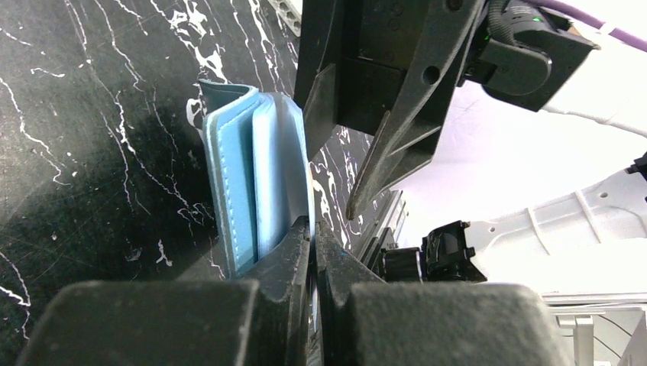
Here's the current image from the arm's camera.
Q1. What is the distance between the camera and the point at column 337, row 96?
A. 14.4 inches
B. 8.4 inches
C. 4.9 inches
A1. B.

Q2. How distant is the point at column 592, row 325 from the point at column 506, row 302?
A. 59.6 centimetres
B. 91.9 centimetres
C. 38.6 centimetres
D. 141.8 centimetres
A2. B.

